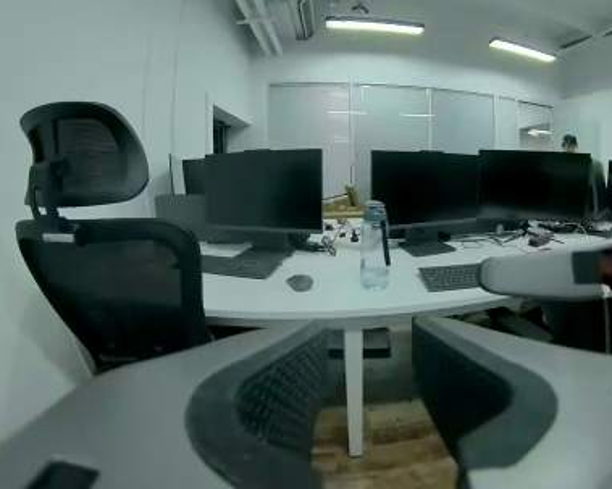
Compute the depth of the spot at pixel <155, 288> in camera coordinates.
1.6 feet
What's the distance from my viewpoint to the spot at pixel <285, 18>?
7.6 feet
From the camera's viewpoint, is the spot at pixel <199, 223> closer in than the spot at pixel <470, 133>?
yep
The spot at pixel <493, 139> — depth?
9.3 feet
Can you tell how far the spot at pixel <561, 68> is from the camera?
7.0 feet
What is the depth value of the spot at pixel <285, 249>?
3.6 feet
